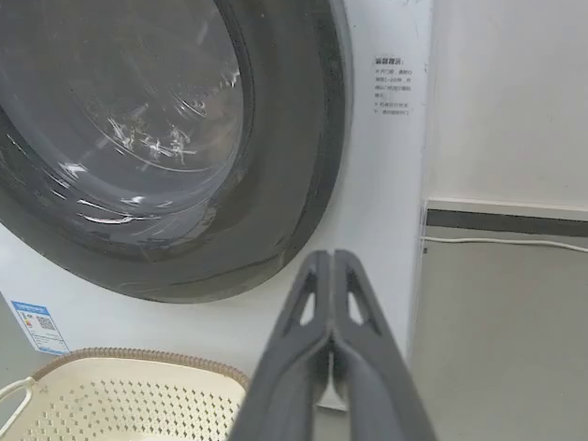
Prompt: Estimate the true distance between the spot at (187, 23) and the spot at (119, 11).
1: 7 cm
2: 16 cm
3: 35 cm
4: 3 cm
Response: 1

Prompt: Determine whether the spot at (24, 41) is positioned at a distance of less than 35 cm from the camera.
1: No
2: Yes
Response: 1

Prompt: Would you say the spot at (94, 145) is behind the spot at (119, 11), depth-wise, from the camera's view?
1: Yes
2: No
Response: 1

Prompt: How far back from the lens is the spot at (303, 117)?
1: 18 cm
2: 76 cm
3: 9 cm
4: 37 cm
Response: 4

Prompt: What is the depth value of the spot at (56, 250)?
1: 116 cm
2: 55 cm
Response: 2

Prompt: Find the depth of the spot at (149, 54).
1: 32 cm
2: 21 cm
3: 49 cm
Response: 3

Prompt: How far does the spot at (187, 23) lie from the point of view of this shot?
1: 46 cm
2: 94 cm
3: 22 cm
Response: 1

